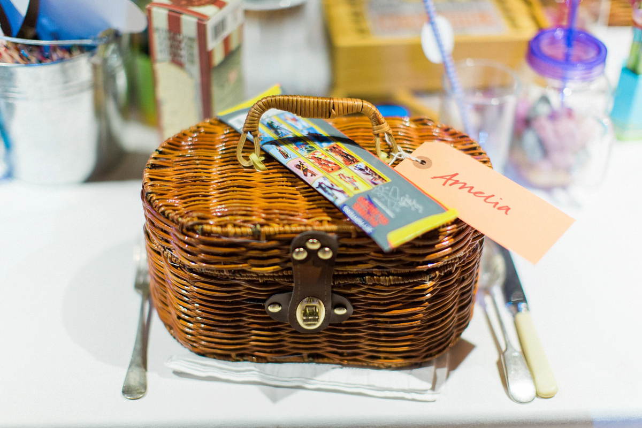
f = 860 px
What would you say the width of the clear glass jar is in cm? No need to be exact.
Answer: 8 centimeters
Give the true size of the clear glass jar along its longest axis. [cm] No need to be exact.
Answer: 15 centimeters
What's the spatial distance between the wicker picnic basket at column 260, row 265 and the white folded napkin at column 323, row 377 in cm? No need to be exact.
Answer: 11 centimeters
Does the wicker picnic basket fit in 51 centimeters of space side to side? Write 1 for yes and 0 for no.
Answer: 1
